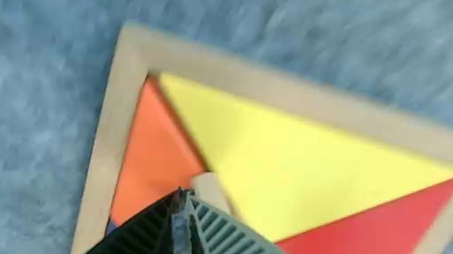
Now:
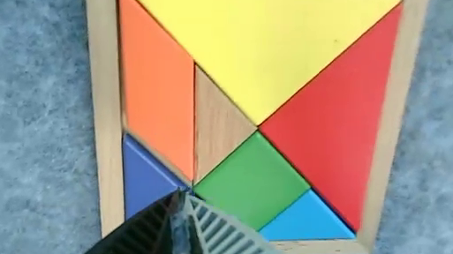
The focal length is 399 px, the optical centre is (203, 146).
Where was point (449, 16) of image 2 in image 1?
out of view
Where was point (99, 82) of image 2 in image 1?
[99, 153]
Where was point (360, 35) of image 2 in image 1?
[403, 195]
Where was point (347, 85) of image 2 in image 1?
[370, 237]
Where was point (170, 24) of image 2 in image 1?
[195, 125]
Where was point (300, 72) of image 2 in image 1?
[323, 212]
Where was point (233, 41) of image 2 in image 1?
[260, 161]
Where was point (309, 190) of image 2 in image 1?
out of view
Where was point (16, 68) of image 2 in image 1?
[10, 111]
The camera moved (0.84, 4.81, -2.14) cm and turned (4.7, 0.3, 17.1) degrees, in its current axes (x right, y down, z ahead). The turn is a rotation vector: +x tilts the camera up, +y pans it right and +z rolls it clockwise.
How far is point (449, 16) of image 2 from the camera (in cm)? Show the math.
In image 1: out of view, so can't triangulate
Estimated depth ~ 16.0 cm
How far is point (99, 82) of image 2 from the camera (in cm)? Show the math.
In image 1: (99, 153)
Lens distortion: small
Corrected for the turn = (99, 153) rotated by (-4.7, -0.3, -17.1) degrees = (108, 216)
Parallax in y = 216 - 82 = 134 px
Pixels from centre = 216 - 146 = 70 px
Depth = (focal length * move down - pixels from centre * move ahead) / parallax = (399 * 4.81 - 70 * (-2.14)) / 134 = (1919.19 - (-149.8)) / 134 = 2068.99 / 134 = 15.4 cm
